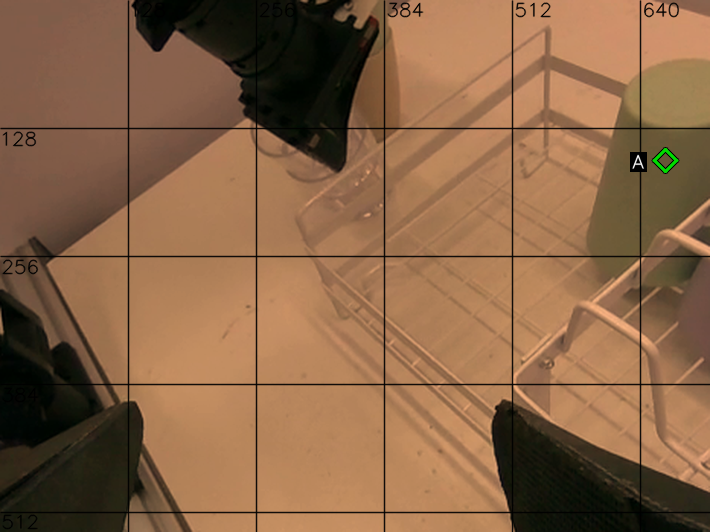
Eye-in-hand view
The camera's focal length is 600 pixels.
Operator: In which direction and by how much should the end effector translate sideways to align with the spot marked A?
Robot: 20.1 cm to the right
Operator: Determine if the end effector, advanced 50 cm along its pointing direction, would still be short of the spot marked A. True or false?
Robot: False
